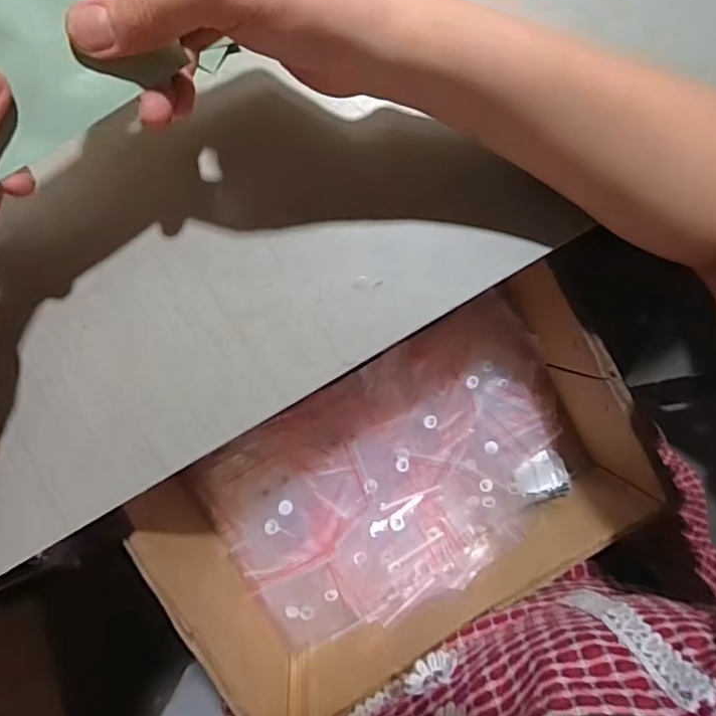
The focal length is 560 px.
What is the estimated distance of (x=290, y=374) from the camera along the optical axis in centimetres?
29.9

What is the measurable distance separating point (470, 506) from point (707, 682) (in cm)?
24.6

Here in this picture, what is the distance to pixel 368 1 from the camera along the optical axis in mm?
196

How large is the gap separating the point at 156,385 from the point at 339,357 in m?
0.094

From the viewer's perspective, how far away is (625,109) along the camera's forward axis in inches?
9.07

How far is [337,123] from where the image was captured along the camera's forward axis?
0.297 metres

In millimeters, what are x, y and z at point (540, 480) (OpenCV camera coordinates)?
(144, 95, 445)

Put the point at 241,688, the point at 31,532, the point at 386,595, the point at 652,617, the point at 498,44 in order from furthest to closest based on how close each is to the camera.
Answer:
the point at 386,595
the point at 241,688
the point at 31,532
the point at 652,617
the point at 498,44

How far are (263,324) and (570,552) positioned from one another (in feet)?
0.816

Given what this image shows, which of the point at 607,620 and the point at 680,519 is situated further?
the point at 680,519

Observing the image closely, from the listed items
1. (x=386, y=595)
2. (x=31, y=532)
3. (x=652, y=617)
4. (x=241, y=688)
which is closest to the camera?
(x=652, y=617)

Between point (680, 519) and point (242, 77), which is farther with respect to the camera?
point (680, 519)

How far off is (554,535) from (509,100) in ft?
0.984

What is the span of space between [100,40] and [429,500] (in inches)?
14.09

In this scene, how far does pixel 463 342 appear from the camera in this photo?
420mm

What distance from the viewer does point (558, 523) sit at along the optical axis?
1.340 ft

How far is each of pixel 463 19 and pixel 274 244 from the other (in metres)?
0.142

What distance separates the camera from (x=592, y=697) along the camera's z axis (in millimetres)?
219

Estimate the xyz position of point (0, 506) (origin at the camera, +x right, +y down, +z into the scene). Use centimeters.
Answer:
(-17.4, 7.1, 29.4)

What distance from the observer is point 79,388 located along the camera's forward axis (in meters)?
0.295

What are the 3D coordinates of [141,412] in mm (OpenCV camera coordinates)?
(-109, 27, 296)

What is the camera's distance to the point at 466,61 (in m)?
0.212

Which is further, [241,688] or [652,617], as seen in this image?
[241,688]
